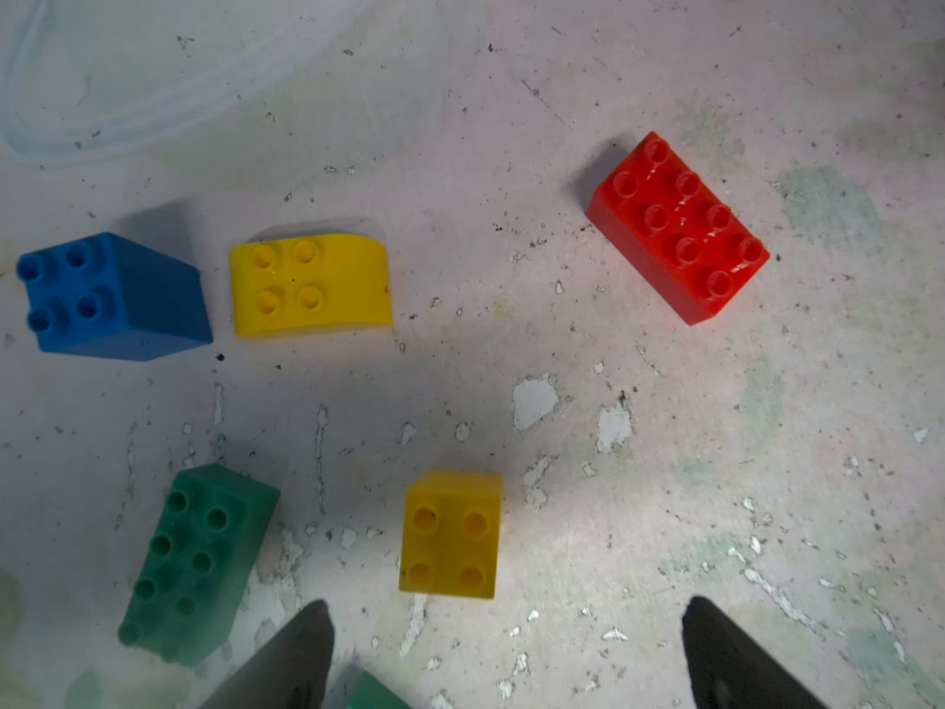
For the TCP to aim directly at the yellow brick at (313,284), the required in-plane correction is 7.5 centimeters left and 4.9 centimeters up.
In the gripper's forward direction, the gap from the tips to the yellow brick at (313,284) measures 9.1 centimeters.
Distance from the claw tips to the blue brick at (116,299) is estimated at 16.2 centimeters.
